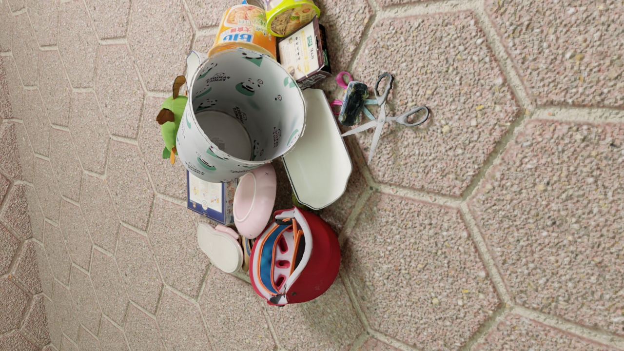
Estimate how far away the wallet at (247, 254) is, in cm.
115.4
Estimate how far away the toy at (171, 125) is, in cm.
115.7
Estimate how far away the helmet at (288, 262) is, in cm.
98.7
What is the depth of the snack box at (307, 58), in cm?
91.2
